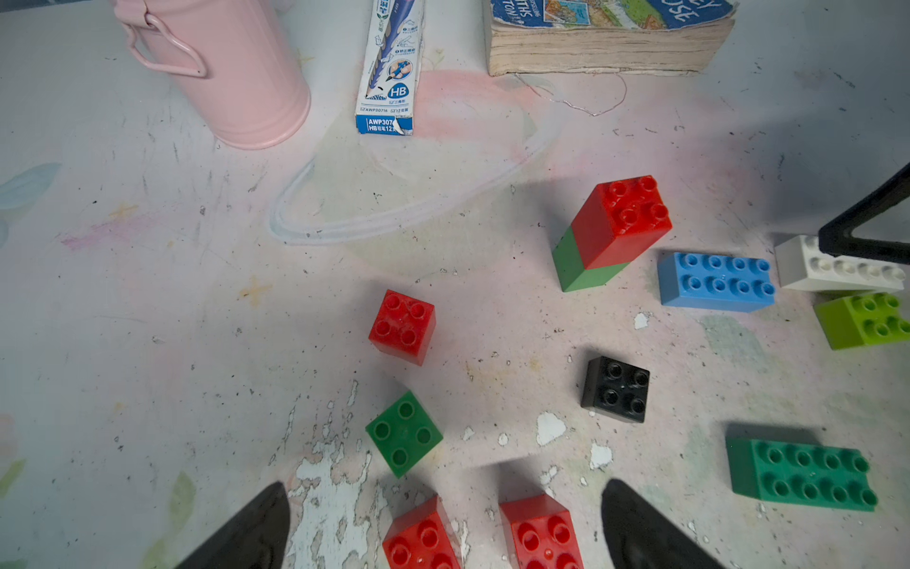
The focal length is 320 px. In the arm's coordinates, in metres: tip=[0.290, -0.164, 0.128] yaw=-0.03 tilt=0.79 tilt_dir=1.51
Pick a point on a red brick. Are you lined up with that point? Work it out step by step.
Red brick: pixel (621, 222)
Where the gripper would land, going straight down: (440, 447)
Offset right in the image ≈ 0.093 m
Offset up in the image ≈ 0.106 m
Image right, in the arm's axes = (cos(yaw), sin(yaw)) = (cos(-0.03), sin(-0.03)) = (1.000, -0.030)
Image up, in the arm's axes = (-sin(yaw), cos(yaw)) = (0.030, 1.000)
Move = offset right * image right + offset up * image up = 0.093 * (1.000, -0.030) + 0.106 * (0.030, 1.000) = (0.096, 0.103) m
New position = tip + move = (0.290, -0.164) + (0.096, 0.103) = (0.386, -0.061) m
Length of the move = sqrt(0.096^2 + 0.103^2) = 0.141 m
Lined up (within 0.02 m)? 0.141 >= 0.02, so no
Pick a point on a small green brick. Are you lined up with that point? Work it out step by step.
Small green brick: pixel (403, 431)
Where the gripper would land, going straight down: (440, 447)
Offset right in the image ≈ -0.021 m
Offset up in the image ≈ 0.010 m
Image right, in the arm's axes = (cos(yaw), sin(yaw)) = (cos(-0.03), sin(-0.03)) = (1.000, -0.030)
Image up, in the arm's axes = (-sin(yaw), cos(yaw)) = (0.030, 1.000)
Move = offset right * image right + offset up * image up = -0.021 * (1.000, -0.030) + 0.010 * (0.030, 1.000) = (-0.021, 0.011) m
New position = tip + move = (0.290, -0.164) + (-0.021, 0.011) = (0.269, -0.153) m
Length of the move = sqrt((-0.021)^2 + 0.011^2) = 0.024 m
Lined up (within 0.02 m)? 0.024 >= 0.02, so no
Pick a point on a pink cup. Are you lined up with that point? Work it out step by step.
Pink cup: pixel (213, 42)
Where the gripper would land, going straight down: (440, 447)
Offset right in the image ≈ -0.145 m
Offset up in the image ≈ 0.231 m
Image right, in the arm's axes = (cos(yaw), sin(yaw)) = (cos(-0.03), sin(-0.03)) = (1.000, -0.030)
Image up, in the arm's axes = (-sin(yaw), cos(yaw)) = (0.030, 1.000)
Move = offset right * image right + offset up * image up = -0.145 * (1.000, -0.030) + 0.231 * (0.030, 1.000) = (-0.138, 0.235) m
New position = tip + move = (0.290, -0.164) + (-0.138, 0.235) = (0.152, 0.071) m
Length of the move = sqrt((-0.138)^2 + 0.235^2) = 0.273 m
Lined up (within 0.02 m)? 0.273 >= 0.02, so no
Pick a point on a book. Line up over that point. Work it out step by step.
Book: pixel (592, 36)
Where the gripper would land, going straight down: (440, 447)
Offset right in the image ≈ 0.126 m
Offset up in the image ≈ 0.298 m
Image right, in the arm's axes = (cos(yaw), sin(yaw)) = (cos(-0.03), sin(-0.03)) = (1.000, -0.030)
Image up, in the arm's axes = (-sin(yaw), cos(yaw)) = (0.030, 1.000)
Move = offset right * image right + offset up * image up = 0.126 * (1.000, -0.030) + 0.298 * (0.030, 1.000) = (0.135, 0.294) m
New position = tip + move = (0.290, -0.164) + (0.135, 0.294) = (0.425, 0.130) m
Length of the move = sqrt(0.135^2 + 0.294^2) = 0.324 m
Lined up before moving (within 0.02 m)? 0.324 >= 0.02, so no
